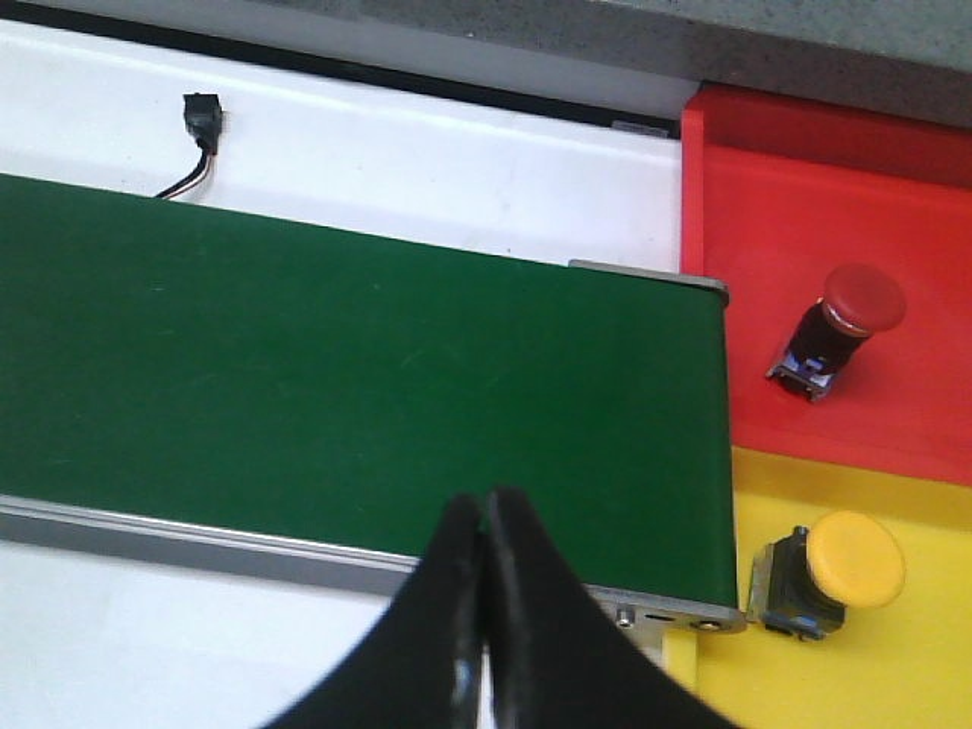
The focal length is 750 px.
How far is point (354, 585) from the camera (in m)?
0.331
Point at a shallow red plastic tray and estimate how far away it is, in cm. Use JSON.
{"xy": [801, 189], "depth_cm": 49.9}
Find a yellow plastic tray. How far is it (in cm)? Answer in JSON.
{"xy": [896, 667], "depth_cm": 34.3}
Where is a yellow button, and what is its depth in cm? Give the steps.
Location: (855, 558)
Endpoints: (808, 558), (902, 558)
Apparent span = 902 - 808 = 94 px
Real span ≈ 3.6 cm
Depth = focal length × real span / apparent span = 750 × 3.6 / 94 = 28.7 cm
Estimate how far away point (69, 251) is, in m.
0.341
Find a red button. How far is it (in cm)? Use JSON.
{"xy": [866, 296], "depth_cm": 36.0}
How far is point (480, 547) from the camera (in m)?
0.093
